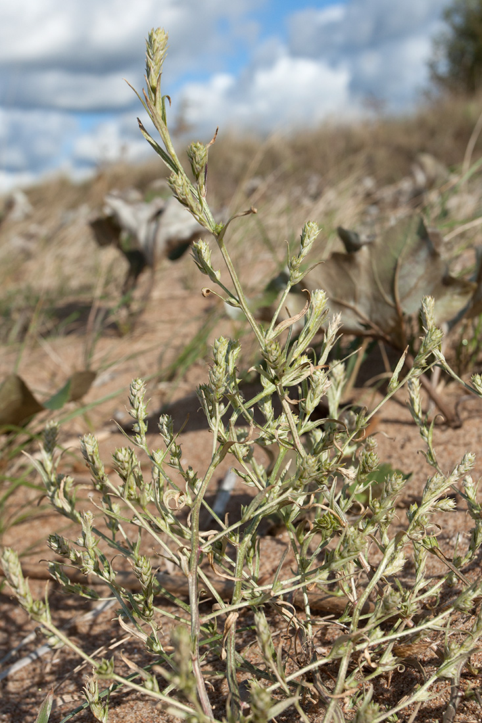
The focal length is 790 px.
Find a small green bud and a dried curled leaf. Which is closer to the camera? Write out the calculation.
Small green bud: pixel (155, 59), depth ≈ 24.9 cm
Dried curled leaf: pixel (389, 281), depth ≈ 45.4 cm
Depths: 24.9 < 45.4
Closer to the camera: small green bud
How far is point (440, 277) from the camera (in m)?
0.455
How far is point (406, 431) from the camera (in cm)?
46.6
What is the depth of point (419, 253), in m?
0.451
